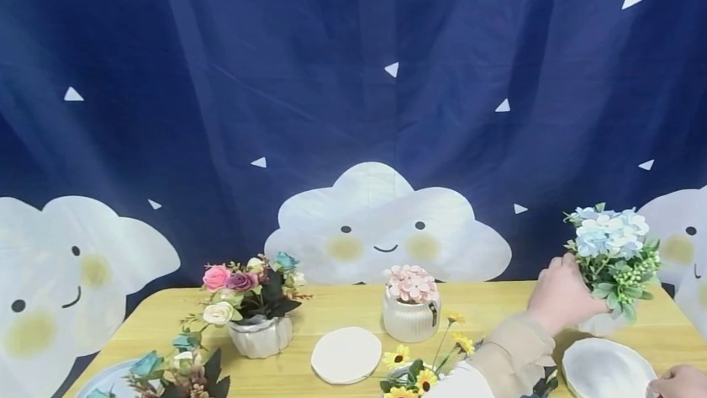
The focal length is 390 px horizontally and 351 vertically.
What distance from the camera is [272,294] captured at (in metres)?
0.637

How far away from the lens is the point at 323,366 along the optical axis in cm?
60.3

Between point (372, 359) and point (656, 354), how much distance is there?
447 mm

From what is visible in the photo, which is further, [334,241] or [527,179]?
[334,241]

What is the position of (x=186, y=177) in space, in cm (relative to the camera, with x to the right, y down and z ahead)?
(-26.4, -3.6, 70.4)

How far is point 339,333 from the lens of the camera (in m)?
0.633

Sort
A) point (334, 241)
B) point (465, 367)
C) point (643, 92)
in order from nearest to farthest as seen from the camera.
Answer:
point (465, 367)
point (643, 92)
point (334, 241)

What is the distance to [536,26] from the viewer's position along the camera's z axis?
516mm

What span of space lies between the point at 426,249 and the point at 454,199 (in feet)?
0.418

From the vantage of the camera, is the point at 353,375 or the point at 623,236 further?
the point at 353,375

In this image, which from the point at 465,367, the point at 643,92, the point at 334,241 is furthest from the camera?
the point at 334,241

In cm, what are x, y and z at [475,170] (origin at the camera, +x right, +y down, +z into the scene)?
(20.2, -5.4, 63.8)

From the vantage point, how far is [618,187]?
1.994ft

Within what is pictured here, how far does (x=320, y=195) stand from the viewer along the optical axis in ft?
2.284

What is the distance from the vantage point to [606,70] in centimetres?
52.1

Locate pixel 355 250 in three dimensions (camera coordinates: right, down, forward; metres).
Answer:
(0.005, 0.106, 0.742)

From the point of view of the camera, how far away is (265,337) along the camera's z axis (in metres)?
0.616

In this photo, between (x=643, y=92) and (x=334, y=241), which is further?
(x=334, y=241)

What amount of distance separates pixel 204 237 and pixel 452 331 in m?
0.499

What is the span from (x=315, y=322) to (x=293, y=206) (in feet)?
0.762

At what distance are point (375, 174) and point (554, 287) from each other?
341 millimetres

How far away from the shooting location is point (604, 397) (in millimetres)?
495

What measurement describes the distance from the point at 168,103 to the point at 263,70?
0.149m
